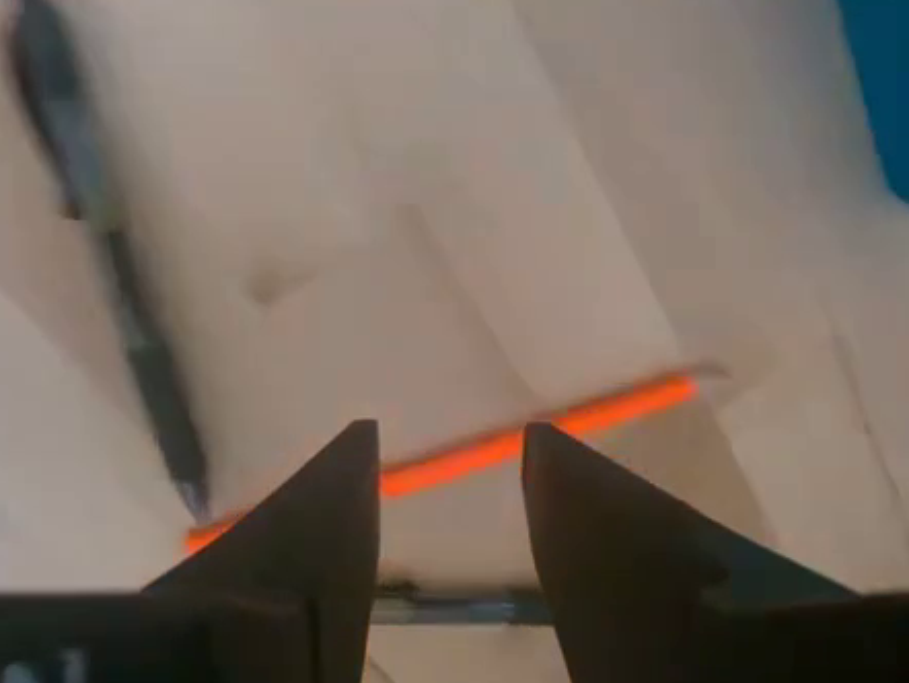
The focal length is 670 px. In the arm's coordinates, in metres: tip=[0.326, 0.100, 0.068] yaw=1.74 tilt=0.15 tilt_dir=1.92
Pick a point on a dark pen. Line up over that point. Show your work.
Dark pen: at (105, 252)
Going straight down, the gripper lands at: (393, 310)
Error right in the picture ≈ -0.071 m
Error up in the picture ≈ 0.021 m
Picture right, in the arm's axes = (cos(yaw), sin(yaw)) = (cos(1.74), sin(1.74)) = (-0.168, 0.986)
Picture up, in the arm's axes = (-sin(yaw), cos(yaw)) = (-0.986, -0.168)
Move = error right × picture right + error up × picture up = -0.071 × (-0.168, 0.986) + 0.021 × (-0.986, -0.168) = (-0.009, -0.074) m
Target = tip + move = (0.326, 0.100) + (-0.009, -0.074) = (0.317, 0.026) m
Distance to move = √((-0.009)² + (-0.074)²) = 0.075 m
Lined up already (within 0.02 m)? 0.075 ≥ 0.02, so no
